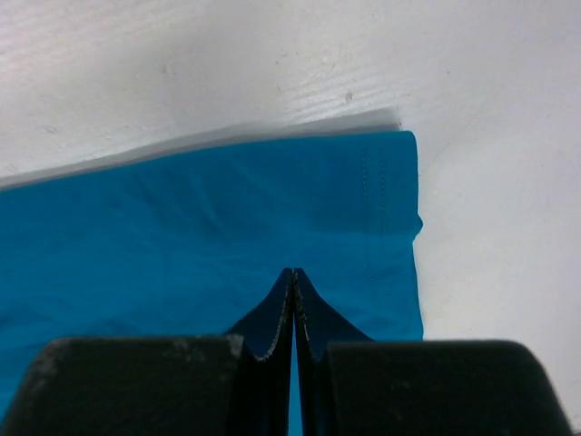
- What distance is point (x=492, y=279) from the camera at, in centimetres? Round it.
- 22 cm.
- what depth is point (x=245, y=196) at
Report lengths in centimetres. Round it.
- 15 cm.
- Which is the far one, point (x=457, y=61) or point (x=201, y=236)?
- Point (x=201, y=236).
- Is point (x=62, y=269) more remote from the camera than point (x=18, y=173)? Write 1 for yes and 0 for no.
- 1
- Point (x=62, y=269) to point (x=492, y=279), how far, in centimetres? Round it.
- 23 cm.
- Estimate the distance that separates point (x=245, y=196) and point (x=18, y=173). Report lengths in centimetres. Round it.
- 9 cm.
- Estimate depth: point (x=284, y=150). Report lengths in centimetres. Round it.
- 15 cm.
